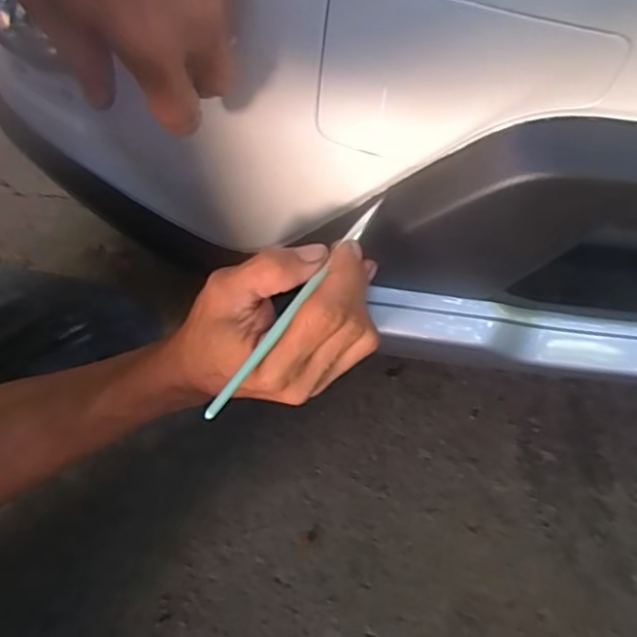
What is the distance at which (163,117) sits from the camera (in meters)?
0.254

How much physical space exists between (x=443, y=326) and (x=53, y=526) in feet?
1.614

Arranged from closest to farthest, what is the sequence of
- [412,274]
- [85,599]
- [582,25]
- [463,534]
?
[582,25], [412,274], [85,599], [463,534]

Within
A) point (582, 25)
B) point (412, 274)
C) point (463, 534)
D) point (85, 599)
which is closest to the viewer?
point (582, 25)

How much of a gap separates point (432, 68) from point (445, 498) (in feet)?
1.775

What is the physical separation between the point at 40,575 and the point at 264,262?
0.493 m

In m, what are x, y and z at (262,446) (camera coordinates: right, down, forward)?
(-0.067, 0.153, 0.699)

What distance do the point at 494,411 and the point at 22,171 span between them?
82.4 centimetres

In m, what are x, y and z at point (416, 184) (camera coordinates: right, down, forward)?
(0.052, -0.071, 0.306)

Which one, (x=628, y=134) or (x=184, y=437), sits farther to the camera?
(x=184, y=437)

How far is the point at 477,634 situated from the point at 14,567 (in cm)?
47.8

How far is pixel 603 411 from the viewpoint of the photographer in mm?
765

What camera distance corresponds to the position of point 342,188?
0.329 m

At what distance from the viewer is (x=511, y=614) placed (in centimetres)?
61.3

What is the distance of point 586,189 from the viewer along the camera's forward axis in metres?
0.272

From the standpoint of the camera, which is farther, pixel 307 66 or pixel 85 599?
pixel 85 599

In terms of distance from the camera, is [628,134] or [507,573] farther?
[507,573]

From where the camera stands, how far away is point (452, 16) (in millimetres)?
233

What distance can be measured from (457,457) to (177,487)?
13.22 inches

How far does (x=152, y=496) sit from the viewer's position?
65.4 cm

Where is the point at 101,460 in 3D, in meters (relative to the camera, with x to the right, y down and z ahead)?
(-0.251, 0.164, 0.672)

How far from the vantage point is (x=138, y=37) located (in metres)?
0.209

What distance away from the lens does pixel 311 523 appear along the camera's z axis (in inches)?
25.62
